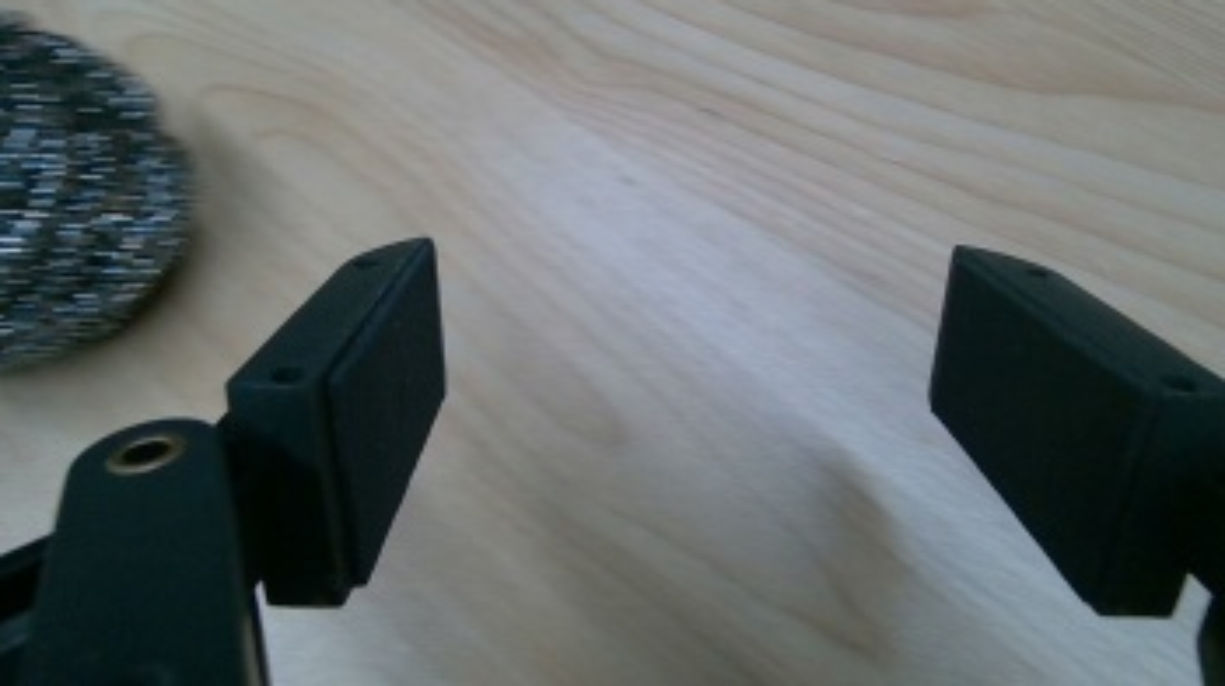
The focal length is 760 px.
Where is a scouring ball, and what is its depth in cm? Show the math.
Position in the image: (36, 169)
Edges: (38, 33), (38, 358)
Apparent span = 358 - 33 = 325 px
True span ≈ 5.5 cm
Depth = focal length × true span / apparent span = 760 × 5.5 / 325 = 12.9 cm
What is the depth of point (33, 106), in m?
0.120
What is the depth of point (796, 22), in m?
0.174
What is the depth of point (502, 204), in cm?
15.1
